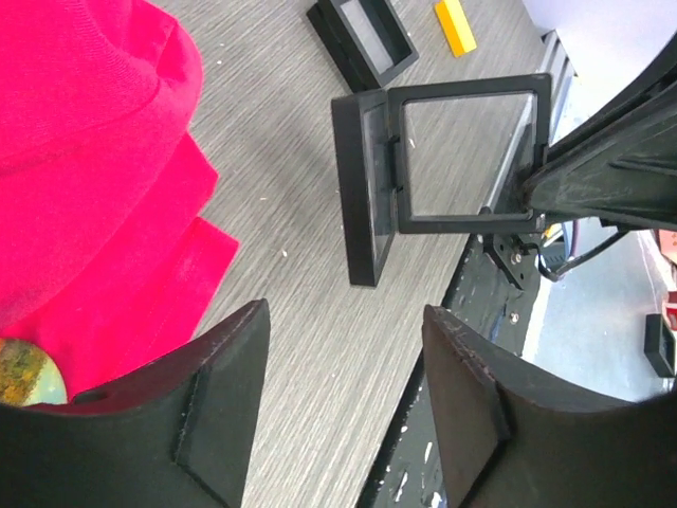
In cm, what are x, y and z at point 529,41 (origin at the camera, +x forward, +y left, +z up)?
(56.1, -23.9, 26.5)

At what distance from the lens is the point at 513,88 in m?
0.189

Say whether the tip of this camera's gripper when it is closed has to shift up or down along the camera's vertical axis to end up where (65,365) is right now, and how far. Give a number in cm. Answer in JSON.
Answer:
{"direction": "down", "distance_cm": 2.4}

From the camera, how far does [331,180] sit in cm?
29.9

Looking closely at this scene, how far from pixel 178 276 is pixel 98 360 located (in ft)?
0.159

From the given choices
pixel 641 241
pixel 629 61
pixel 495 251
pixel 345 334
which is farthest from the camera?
pixel 641 241

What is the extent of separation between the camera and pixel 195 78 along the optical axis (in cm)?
19.4

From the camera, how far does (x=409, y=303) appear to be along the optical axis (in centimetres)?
32.9

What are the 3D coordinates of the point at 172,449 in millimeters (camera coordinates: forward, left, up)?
(70, 25, -30)

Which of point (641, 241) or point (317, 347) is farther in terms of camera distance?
point (641, 241)

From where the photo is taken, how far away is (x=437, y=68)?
40.6cm

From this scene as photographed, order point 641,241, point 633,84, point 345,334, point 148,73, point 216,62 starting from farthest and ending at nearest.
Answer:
point 641,241, point 345,334, point 216,62, point 633,84, point 148,73

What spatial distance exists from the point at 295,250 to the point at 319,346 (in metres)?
0.058

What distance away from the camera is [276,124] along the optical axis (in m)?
0.276

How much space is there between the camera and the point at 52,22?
0.355 feet

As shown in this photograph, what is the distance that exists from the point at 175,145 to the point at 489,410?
14.8 cm

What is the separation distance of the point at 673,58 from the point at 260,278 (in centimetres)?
21.6

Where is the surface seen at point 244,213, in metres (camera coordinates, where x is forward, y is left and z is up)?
(0.251, 0.051, 0.022)

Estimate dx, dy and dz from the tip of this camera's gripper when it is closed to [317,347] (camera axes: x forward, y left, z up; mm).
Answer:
(119, 13, -36)

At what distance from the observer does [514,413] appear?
6.6 centimetres

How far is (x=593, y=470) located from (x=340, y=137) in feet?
0.416

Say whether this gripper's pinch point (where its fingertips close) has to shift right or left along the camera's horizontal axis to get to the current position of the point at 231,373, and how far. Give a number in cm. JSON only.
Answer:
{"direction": "left", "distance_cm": 2.5}

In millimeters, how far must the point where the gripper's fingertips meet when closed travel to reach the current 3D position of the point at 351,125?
62

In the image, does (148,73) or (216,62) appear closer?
(148,73)

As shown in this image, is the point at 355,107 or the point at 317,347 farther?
the point at 317,347

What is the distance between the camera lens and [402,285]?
32.6 cm

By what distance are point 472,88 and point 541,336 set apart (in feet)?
1.074
